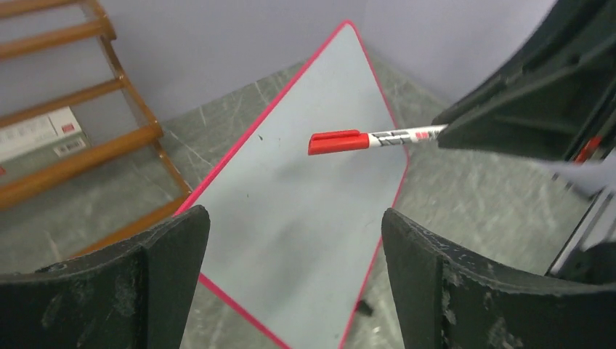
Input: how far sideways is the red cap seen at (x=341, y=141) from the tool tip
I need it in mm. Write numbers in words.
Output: twenty-eight millimetres right
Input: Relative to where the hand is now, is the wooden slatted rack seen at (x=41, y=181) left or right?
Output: left
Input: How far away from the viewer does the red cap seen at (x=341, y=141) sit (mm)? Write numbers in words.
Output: two hundred eleven millimetres
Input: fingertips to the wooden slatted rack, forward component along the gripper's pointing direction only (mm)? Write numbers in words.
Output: one hundred fifty-five millimetres
